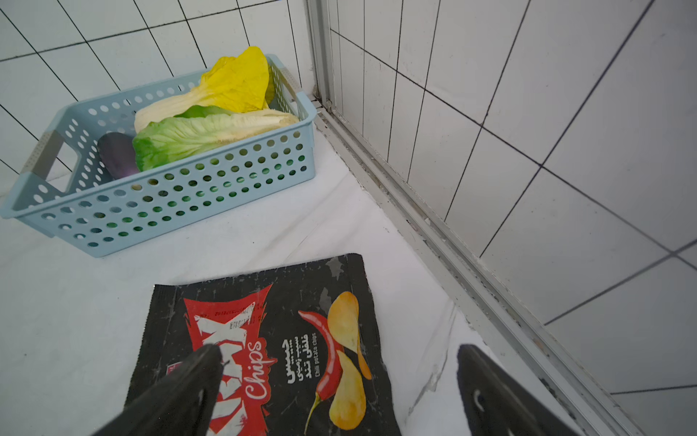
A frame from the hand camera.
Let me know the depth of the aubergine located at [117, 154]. I'd say 31.3 centimetres.
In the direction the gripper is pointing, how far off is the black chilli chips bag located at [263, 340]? 7.2 centimetres ahead.
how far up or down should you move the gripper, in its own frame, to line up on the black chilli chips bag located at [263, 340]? Move the gripper 8.2 centimetres down.
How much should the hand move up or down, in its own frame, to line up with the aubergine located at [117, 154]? Around 1.6 centimetres up, I think.
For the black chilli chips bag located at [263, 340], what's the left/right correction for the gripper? Should be 6.2 centimetres left.
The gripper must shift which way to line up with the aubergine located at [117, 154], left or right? Should be left.
